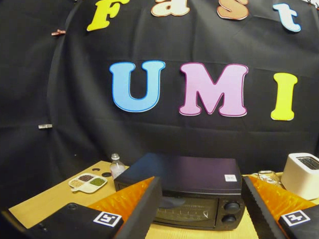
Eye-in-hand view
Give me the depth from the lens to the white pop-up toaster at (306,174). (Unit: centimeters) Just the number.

35.5

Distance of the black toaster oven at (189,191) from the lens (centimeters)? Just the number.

34.1

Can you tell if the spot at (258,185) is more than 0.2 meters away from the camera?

no

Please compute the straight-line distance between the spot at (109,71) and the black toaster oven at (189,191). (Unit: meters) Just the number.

0.852

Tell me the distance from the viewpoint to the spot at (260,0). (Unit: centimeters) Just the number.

67.0

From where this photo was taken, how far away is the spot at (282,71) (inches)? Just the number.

28.2

